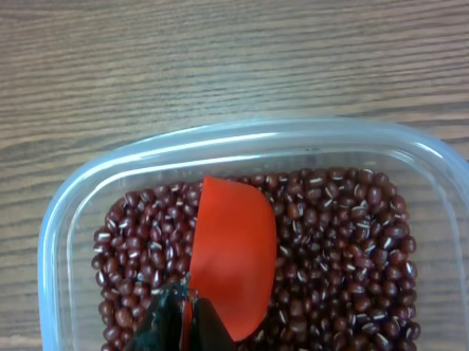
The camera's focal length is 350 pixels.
Query: Do I correct left or right to get aligned with the bowl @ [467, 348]?
Result: right
Query: In the wrist-mounted camera's picture, how far above or below the tool's aim does the bowl appear, in cm? No need to be exact.
Result: down 7
Query: How far must I push the gripper forward so the fingertips line up with the bowl, in cm? No need to be exact. Digits only.
Result: 5
